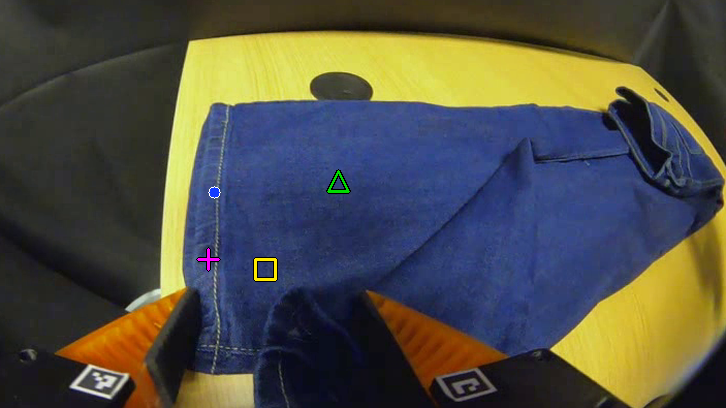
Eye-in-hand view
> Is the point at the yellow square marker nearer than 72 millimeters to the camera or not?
no
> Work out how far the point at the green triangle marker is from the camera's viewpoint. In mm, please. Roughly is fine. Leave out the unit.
198
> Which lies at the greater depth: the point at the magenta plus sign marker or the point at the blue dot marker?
point at the blue dot marker
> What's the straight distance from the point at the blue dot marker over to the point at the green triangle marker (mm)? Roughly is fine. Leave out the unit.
74
